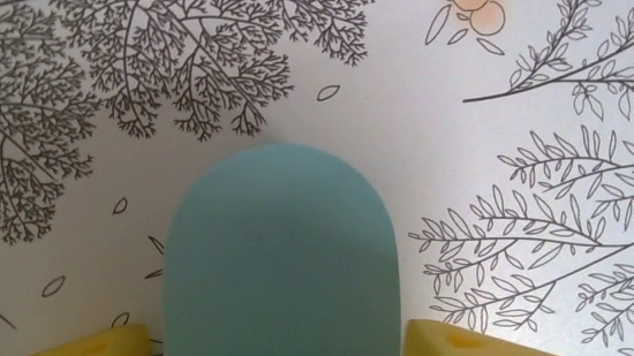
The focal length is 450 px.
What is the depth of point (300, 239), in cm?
7.6
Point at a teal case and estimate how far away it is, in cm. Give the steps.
Pixel: (279, 282)
Edge pixels: (165, 298), (399, 298)
Size in the image = 399 - 165 = 234 px
Real size: about 4.0 cm
Depth = focal length * real size / size in the image = 450 * 4.0 / 234 = 7.7 cm
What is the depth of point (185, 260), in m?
0.075
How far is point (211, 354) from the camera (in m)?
0.073
